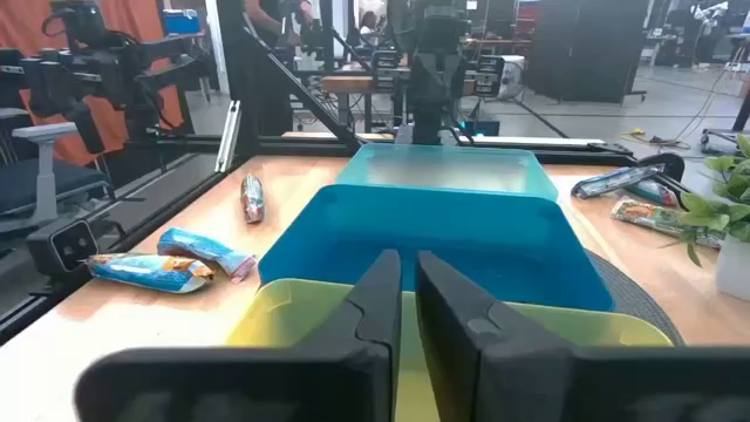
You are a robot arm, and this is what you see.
the potted plant along-axis offset from fingertips:
8.0 inches
the pale teal plastic bin at (x=496, y=170) distance from fingertips:
16.3 inches
sideways move to the potted plant:
right by 11.2 inches
